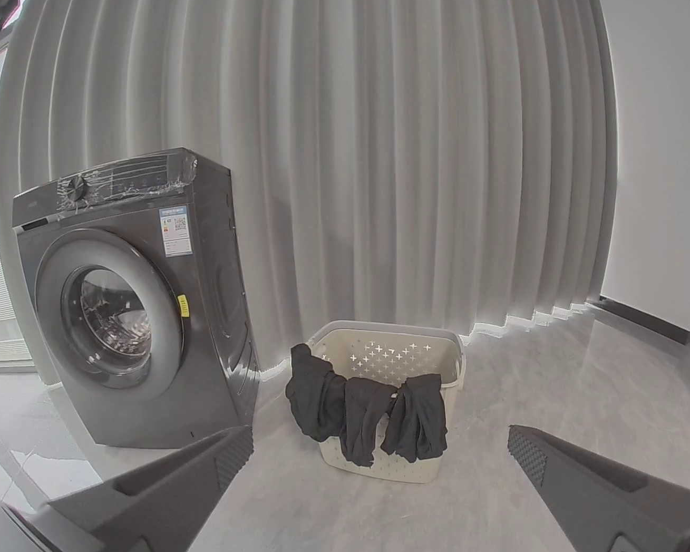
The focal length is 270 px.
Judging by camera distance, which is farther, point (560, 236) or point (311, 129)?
point (560, 236)

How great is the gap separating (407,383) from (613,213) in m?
1.967

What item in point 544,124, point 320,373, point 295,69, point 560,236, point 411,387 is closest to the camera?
point 411,387

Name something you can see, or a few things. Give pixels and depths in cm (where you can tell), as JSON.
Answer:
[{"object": "clothes", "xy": [363, 408], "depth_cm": 49.2}, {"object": "white wall", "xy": [676, 149]}]

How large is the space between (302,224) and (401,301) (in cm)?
52.9

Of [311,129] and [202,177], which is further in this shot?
[311,129]

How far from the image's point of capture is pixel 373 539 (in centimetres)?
45.0

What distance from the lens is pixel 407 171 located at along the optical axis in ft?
3.424

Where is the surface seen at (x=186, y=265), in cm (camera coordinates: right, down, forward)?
(-36.7, -2.6, 60.0)

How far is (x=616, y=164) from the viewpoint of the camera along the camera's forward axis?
1.215 m

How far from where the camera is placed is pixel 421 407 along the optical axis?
0.445 metres

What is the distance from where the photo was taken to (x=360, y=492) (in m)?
0.580

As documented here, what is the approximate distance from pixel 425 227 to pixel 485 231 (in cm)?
32.1

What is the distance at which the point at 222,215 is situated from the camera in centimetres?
84.1

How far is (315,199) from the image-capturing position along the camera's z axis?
1.076m

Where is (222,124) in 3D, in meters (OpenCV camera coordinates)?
(-0.468, -0.567, 0.929)

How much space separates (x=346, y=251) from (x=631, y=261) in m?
1.843

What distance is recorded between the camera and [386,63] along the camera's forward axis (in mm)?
928
